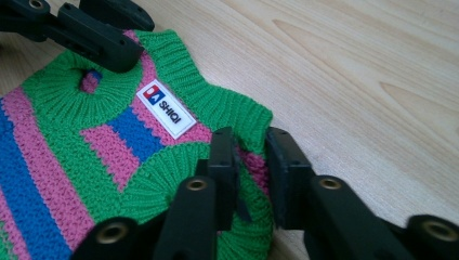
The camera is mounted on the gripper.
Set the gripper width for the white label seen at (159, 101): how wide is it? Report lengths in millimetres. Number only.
12

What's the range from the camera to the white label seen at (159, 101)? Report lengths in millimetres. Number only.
113

